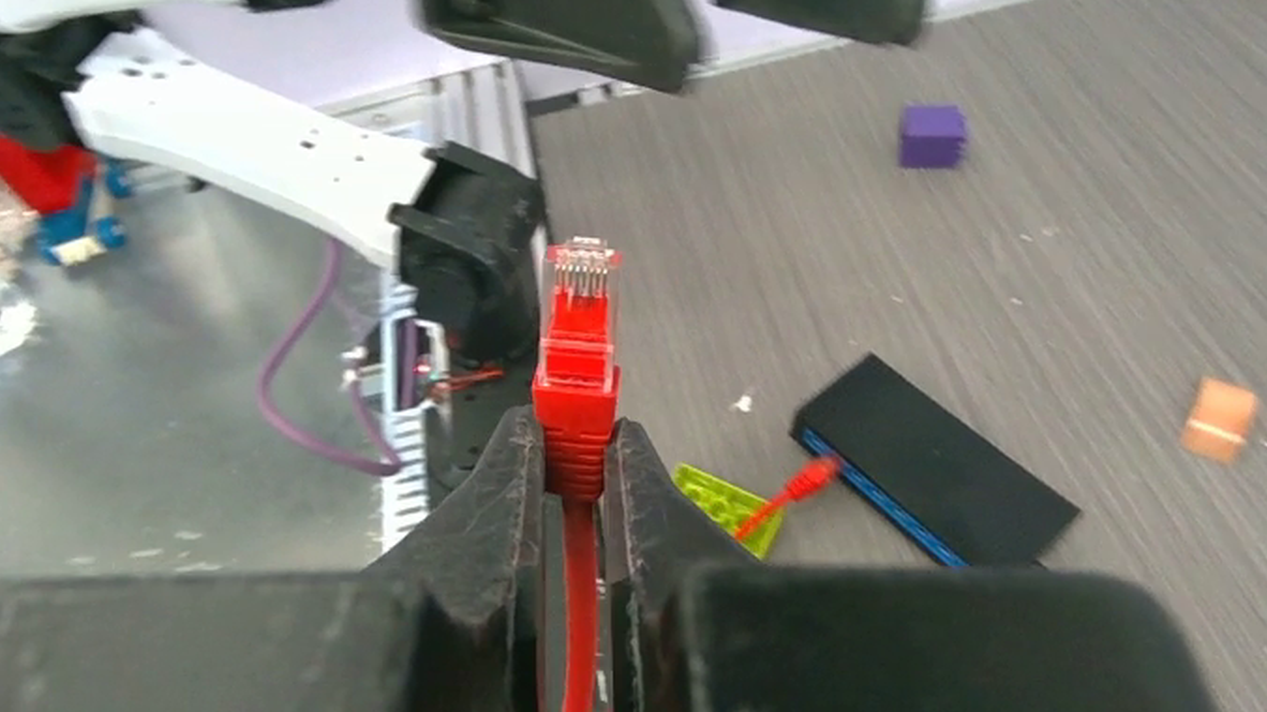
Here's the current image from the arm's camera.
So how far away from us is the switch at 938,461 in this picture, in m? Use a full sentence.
The switch at 938,461 has a depth from the camera of 0.44 m.
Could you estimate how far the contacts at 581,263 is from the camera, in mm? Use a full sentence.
The estimated depth of the contacts at 581,263 from the camera is 122 mm.
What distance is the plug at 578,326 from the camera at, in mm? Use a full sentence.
The plug at 578,326 appears at a camera distance of 126 mm.
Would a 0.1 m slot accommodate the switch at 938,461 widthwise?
yes
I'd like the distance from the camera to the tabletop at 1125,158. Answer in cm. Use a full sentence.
The distance from the camera to the tabletop at 1125,158 is 57 cm.
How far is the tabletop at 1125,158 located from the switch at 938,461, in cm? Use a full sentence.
From the tabletop at 1125,158 to the switch at 938,461 it is 30 cm.
